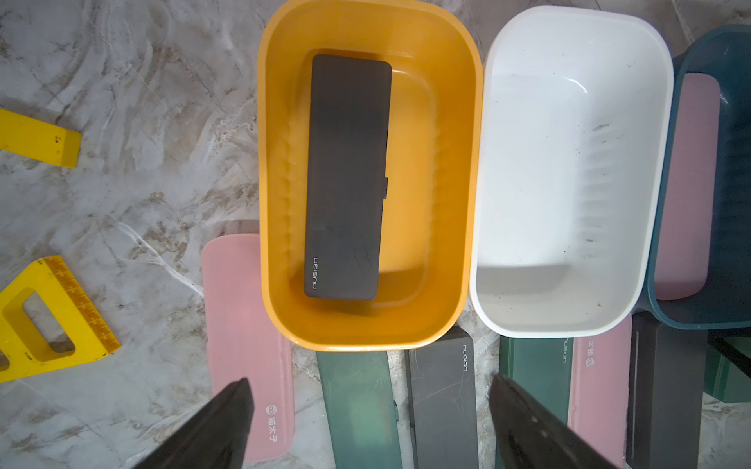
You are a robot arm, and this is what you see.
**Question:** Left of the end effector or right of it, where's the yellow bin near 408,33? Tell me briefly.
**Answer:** Pretty sure it's right.

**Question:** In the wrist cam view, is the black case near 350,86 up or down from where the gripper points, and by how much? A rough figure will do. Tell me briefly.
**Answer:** About 4 inches up.

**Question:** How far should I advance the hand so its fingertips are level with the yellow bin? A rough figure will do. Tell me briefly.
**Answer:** Looks like 8 inches.

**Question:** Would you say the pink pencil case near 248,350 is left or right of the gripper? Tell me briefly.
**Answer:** Hmm, left.

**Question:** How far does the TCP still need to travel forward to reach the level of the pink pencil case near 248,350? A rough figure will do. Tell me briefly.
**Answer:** 5 inches along the approach axis.

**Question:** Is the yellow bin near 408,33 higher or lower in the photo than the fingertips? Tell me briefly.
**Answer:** In the photo, the yellow bin near 408,33 appears higher than the fingertips.

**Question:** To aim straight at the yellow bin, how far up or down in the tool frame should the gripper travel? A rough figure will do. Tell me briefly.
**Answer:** Target offset 5 inches up.

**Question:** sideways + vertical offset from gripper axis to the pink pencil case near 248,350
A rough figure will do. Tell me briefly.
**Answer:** It's 5 inches left and 5 inches down.

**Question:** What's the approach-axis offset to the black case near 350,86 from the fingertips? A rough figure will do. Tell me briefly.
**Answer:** Around 7 inches forward.

